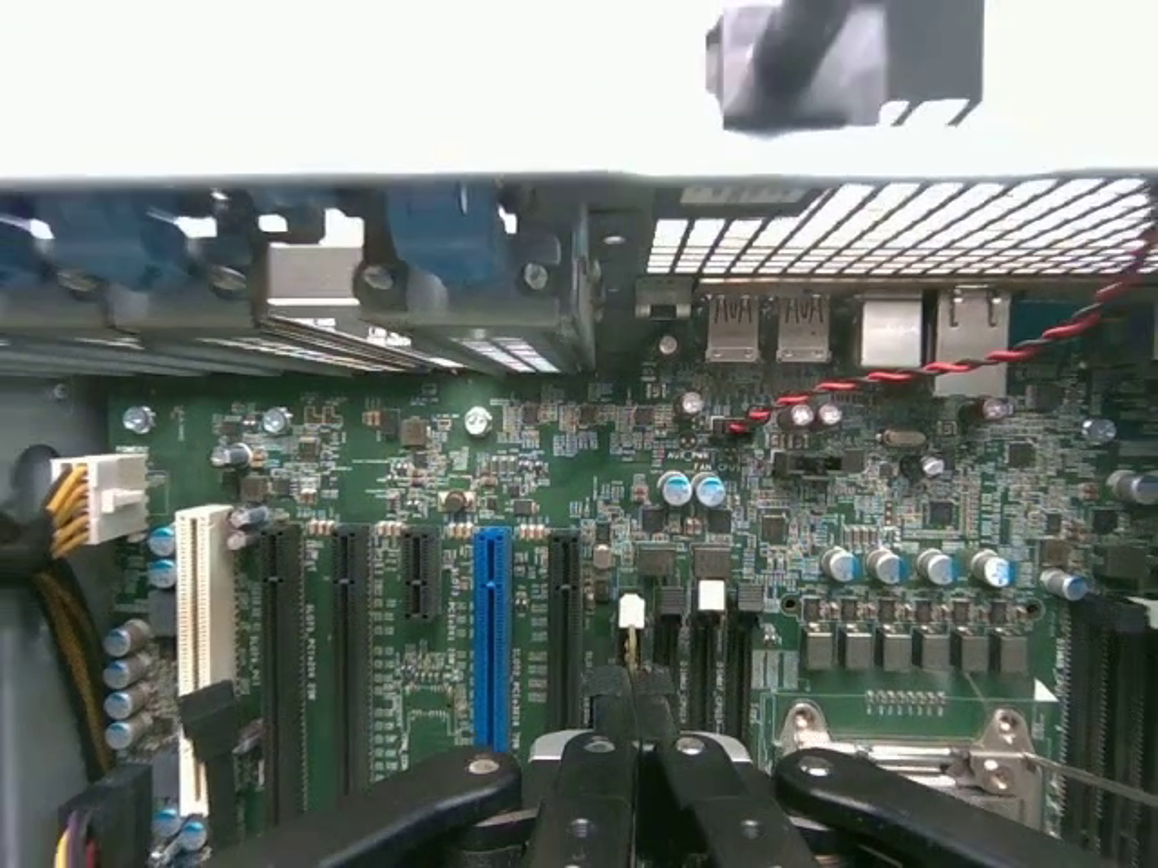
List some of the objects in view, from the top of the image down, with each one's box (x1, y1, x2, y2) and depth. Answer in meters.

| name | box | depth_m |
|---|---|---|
| green motherboard | [110, 363, 1153, 832] | 0.198 |
| white plastic connector | [51, 452, 148, 544] | 0.195 |
| black plastic connector | [773, 452, 843, 479] | 0.190 |
| yellow black cable bundle | [0, 465, 114, 781] | 0.162 |
| white plastic connector | [174, 505, 235, 816] | 0.195 |
| black plastic connector | [259, 524, 304, 826] | 0.198 |
| black plastic connector | [331, 524, 371, 796] | 0.196 |
| black plastic connector | [400, 526, 441, 620] | 0.194 |
| black plastic connector | [546, 530, 584, 729] | 0.195 |
| white plastic connector | [697, 579, 726, 613] | 0.182 |
| black plastic connector | [724, 586, 764, 747] | 0.197 |
| black plastic connector | [651, 586, 686, 720] | 0.182 |
| white plastic connector | [617, 591, 646, 631] | 0.183 |
| black plastic connector | [58, 763, 152, 868] | 0.197 |

